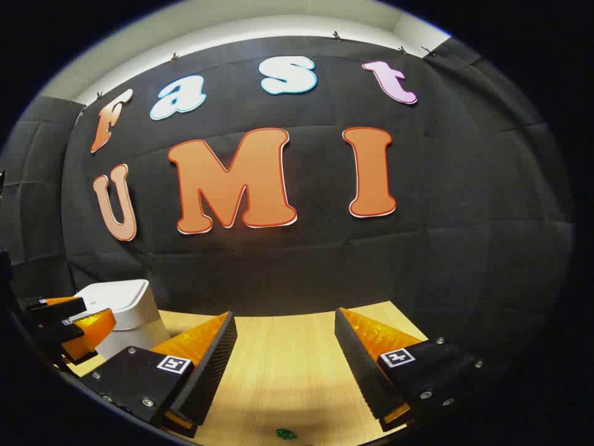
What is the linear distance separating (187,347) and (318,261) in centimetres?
54.9

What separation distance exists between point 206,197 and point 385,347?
592 millimetres

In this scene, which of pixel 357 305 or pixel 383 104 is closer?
pixel 383 104

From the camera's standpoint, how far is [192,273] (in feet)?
1.975

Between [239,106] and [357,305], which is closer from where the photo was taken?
[239,106]

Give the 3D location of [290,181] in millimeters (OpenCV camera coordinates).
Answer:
(-17, -134, 560)

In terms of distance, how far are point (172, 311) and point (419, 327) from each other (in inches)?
41.75

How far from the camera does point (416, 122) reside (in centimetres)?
53.4

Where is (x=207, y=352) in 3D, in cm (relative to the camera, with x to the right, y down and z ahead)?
(-4.7, 8.0, 7.8)

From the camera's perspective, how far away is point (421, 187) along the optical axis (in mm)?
574

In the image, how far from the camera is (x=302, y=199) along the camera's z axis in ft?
1.875

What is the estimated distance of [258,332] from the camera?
55.5 cm

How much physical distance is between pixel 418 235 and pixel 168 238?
861 millimetres

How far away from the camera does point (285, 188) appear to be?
0.563 meters

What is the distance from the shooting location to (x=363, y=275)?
62.7 cm

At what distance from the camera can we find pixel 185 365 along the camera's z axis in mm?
57

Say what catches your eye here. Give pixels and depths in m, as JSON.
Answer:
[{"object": "table", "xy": [282, 372], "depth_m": 0.359}, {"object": "bin", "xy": [125, 310], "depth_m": 0.238}]
